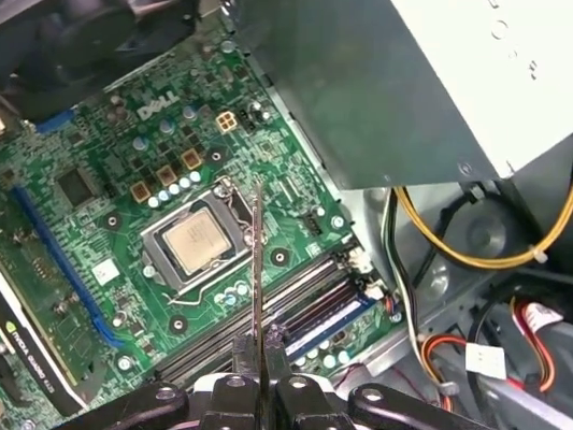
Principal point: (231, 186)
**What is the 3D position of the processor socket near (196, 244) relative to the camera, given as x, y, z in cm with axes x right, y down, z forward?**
(-2.1, 3.5, 25.8)

